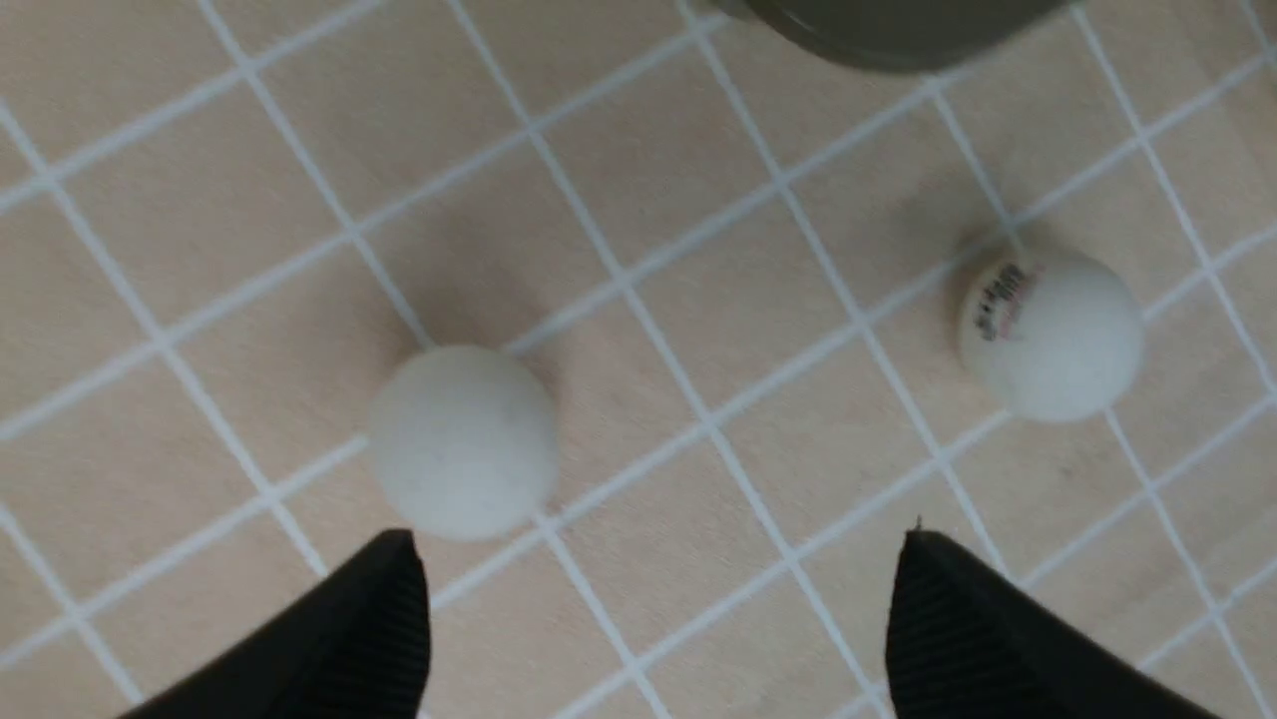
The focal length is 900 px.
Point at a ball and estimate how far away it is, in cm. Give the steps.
Location: (461, 443)
Endpoints: (462, 345), (462, 540)
Apparent size = 540 - 345 = 195 px
True size ≈ 3.9 cm
Depth = focal length · true size / apparent size = 900 · 3.9 / 195 = 18.0 cm
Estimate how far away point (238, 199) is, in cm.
19.8
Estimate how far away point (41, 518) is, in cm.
19.2
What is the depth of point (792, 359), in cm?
22.4
